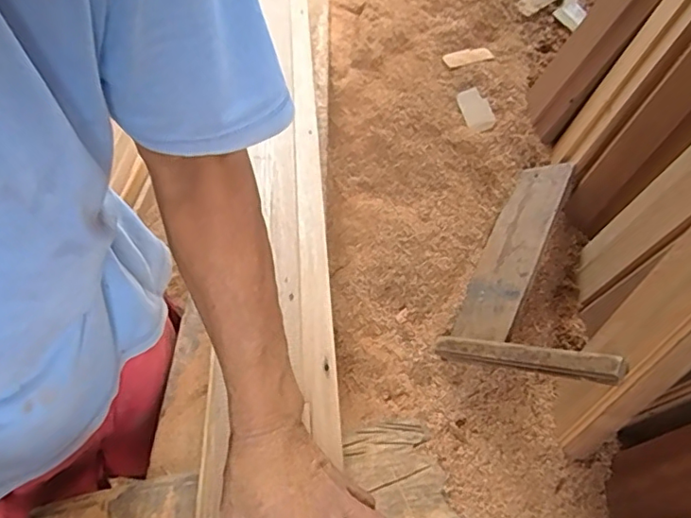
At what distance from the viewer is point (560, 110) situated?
100.4 cm

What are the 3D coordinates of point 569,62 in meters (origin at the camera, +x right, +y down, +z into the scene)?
(0.428, -0.373, 1.059)

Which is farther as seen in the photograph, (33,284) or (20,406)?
(20,406)

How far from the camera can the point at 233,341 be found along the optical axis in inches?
16.19

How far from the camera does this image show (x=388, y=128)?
1.045 m

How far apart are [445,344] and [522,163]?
1.277 feet

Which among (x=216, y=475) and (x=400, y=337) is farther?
(x=400, y=337)

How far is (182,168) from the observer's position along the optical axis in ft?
1.356

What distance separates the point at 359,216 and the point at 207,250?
59.9 cm

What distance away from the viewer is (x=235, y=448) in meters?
0.404

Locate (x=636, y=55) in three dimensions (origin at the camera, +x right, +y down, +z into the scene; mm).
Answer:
(452, -315, 859)

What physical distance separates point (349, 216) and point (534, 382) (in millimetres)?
416

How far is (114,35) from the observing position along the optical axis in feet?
0.918

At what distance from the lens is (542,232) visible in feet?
2.974

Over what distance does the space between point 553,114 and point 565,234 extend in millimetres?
236

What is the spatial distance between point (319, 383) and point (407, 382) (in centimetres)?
34.4

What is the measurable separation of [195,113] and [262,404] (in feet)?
0.679

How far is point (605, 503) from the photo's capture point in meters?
0.779

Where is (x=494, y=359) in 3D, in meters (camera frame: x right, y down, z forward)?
(0.216, 0.145, 0.795)

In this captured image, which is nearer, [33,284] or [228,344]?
[33,284]

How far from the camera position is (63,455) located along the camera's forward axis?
1.705 ft

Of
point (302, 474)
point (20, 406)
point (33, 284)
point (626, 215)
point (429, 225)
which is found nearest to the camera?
point (33, 284)

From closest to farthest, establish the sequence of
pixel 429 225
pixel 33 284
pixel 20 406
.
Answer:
pixel 33 284 < pixel 20 406 < pixel 429 225
